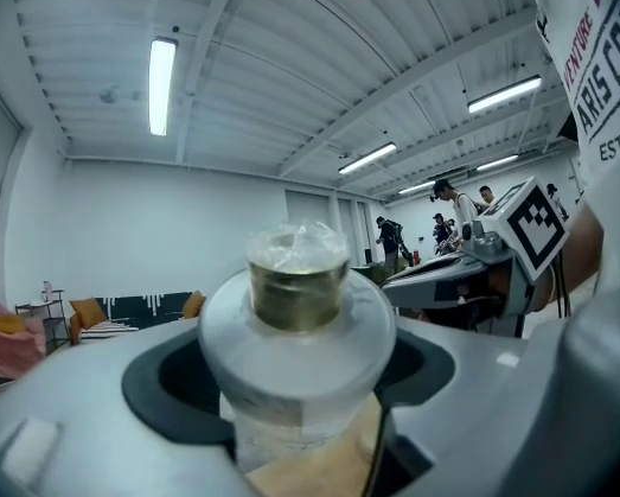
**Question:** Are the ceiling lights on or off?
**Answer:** They are on.

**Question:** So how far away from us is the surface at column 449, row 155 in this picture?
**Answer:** 12.0 ft.

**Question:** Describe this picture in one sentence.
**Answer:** A close wrist-level view shows a clear bottle-like object with a gold-coloured band in front of a grey gripper, in a white room with a sofa along the wall and several people standing in the background.

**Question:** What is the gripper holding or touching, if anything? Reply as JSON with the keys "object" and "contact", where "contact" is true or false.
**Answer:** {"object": "clear bottle-like object with a gold-coloured band near the top", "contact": true}

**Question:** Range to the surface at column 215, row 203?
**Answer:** 9.1 ft.

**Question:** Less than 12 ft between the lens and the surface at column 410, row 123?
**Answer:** Yes.

